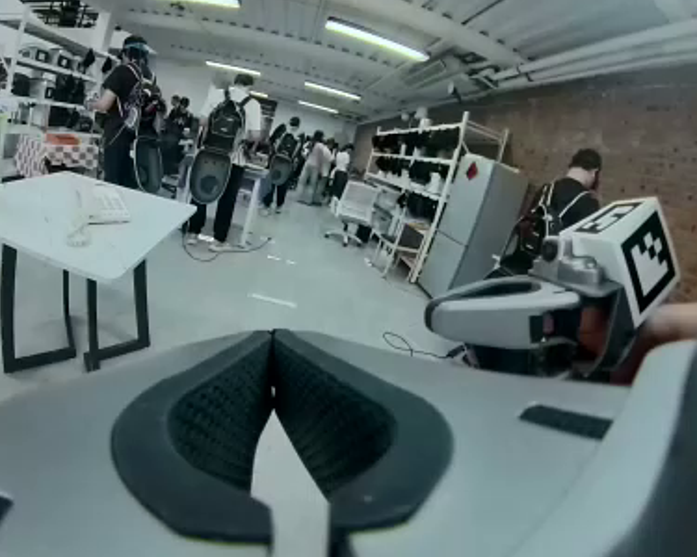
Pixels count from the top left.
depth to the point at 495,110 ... 3.18 m.
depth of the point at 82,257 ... 0.46 m.
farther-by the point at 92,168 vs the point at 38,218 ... 1.34 m.
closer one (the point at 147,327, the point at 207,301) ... The point at 147,327.
